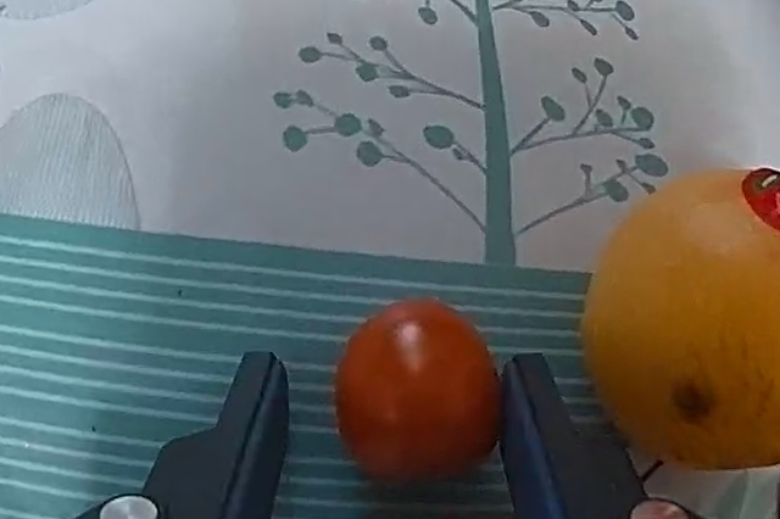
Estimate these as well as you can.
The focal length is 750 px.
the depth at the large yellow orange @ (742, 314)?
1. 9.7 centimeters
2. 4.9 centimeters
1
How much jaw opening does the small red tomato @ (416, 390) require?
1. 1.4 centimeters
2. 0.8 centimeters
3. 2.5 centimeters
3
